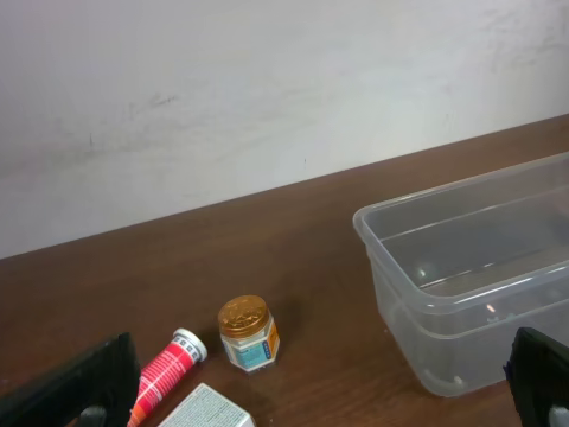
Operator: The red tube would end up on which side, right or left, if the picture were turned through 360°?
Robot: Left.
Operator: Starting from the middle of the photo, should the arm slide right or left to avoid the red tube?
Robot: Right.
